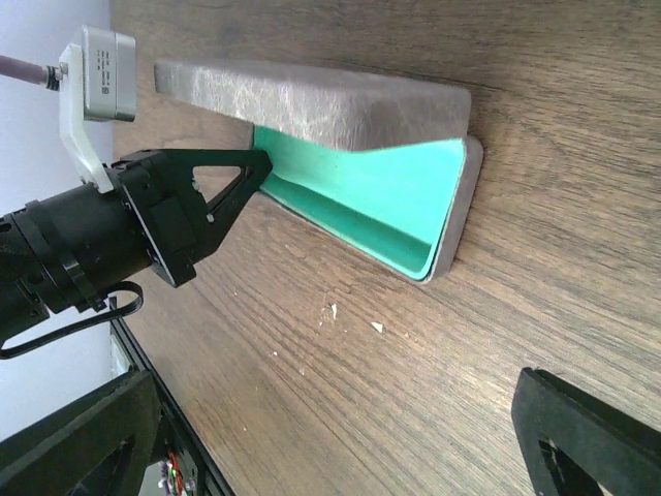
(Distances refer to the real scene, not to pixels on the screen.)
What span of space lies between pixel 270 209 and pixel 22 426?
0.747m

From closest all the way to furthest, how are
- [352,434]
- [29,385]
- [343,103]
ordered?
[343,103] < [352,434] < [29,385]

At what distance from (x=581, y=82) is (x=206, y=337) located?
1.239ft

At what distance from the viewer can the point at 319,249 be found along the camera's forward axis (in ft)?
0.845

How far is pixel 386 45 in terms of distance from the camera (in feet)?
0.654

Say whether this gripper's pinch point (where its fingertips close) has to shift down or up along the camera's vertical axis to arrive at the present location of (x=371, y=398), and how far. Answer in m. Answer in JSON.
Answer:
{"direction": "down", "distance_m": 0.054}

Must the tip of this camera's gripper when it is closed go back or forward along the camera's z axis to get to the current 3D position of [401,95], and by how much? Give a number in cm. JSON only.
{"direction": "forward", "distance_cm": 2.8}

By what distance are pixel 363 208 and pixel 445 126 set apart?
0.084 meters

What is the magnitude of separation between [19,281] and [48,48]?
51.8 cm

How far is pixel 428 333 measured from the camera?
0.201 metres

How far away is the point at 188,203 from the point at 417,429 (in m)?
0.175

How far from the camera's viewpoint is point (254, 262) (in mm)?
320

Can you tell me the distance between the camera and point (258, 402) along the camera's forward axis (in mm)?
343

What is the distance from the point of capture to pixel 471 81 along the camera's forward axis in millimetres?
168

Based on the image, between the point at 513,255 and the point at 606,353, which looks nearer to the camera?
the point at 606,353

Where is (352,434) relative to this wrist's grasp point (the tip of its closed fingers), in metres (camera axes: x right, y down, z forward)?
(0.014, 0.084, 0.159)

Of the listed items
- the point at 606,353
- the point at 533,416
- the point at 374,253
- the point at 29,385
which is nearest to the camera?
the point at 533,416

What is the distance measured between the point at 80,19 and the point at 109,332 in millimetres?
521

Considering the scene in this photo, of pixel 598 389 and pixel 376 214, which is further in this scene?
pixel 376 214

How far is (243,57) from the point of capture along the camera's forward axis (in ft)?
0.978

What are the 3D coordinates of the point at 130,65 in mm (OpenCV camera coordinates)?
(-99, -91, 200)

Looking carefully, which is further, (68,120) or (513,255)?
(68,120)

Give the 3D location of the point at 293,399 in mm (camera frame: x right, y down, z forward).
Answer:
(-26, 113, 300)

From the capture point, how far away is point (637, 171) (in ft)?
0.426

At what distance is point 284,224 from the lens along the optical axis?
283 mm

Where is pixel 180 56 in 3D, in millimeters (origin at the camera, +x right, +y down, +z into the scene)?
(-141, -182, 381)

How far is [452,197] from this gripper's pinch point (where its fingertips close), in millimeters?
101
